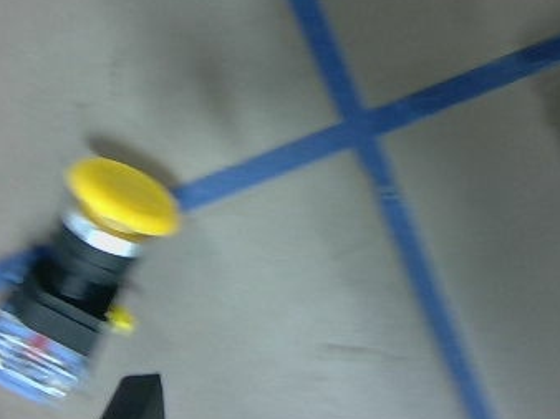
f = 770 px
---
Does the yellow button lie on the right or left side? left
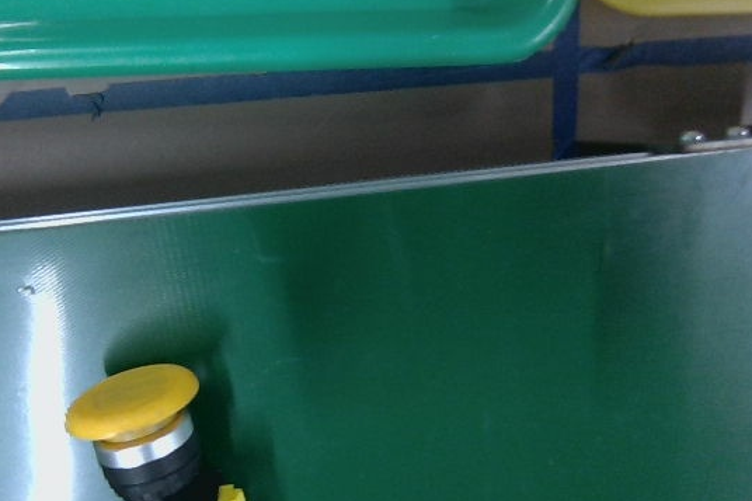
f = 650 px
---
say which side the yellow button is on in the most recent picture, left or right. left
